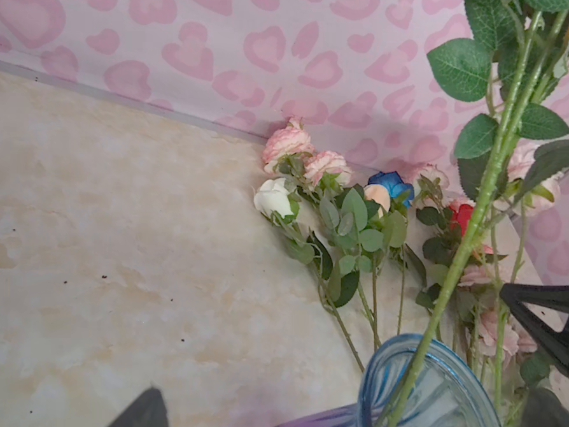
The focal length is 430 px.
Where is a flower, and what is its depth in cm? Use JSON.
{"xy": [290, 139], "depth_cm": 59.3}
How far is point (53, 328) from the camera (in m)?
0.359
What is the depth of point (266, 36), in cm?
56.5
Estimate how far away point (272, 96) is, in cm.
63.1
